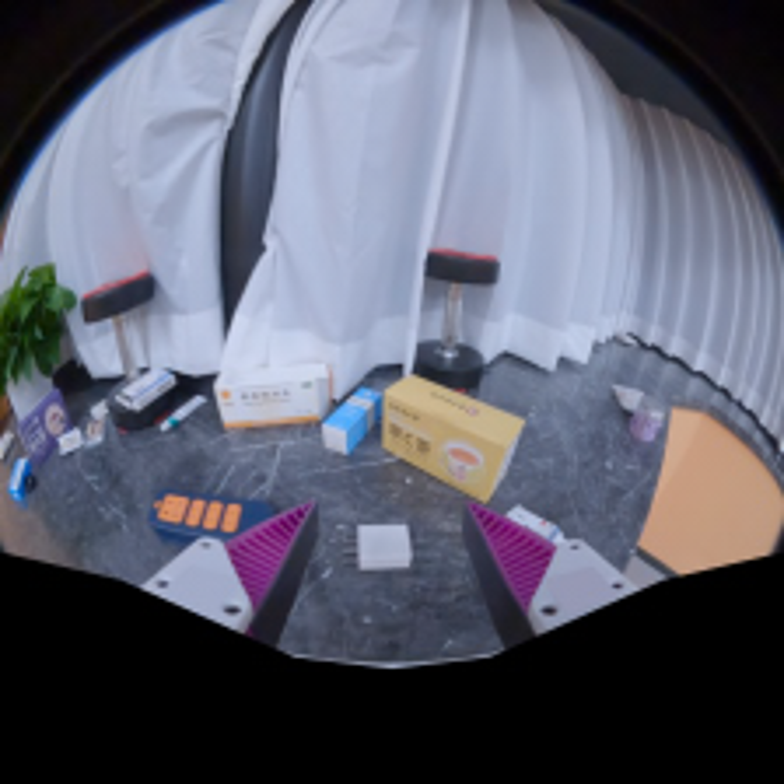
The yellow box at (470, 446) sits 13in from the camera.
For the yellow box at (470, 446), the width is 4in.
